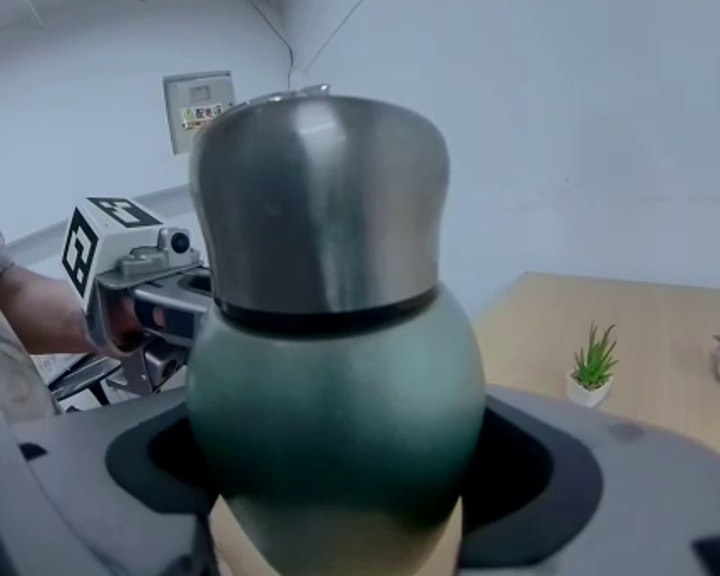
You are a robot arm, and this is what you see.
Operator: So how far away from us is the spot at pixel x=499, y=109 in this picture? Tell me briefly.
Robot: 682mm, roughly.
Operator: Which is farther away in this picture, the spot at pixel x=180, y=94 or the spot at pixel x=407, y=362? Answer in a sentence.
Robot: The spot at pixel x=180, y=94, it's more distant.
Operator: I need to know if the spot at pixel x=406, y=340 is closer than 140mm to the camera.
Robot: Yes
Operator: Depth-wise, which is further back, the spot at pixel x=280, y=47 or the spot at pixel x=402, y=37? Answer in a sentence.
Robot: It's the spot at pixel x=280, y=47.
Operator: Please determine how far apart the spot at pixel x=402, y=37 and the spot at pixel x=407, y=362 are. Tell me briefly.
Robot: 1318mm or so.
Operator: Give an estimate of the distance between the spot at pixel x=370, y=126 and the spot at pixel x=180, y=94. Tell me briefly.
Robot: Estimated: 1994mm.
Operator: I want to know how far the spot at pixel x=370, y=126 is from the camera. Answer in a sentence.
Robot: It's 77mm away.
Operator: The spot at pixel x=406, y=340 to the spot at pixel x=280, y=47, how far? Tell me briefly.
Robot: Close to 2339mm.
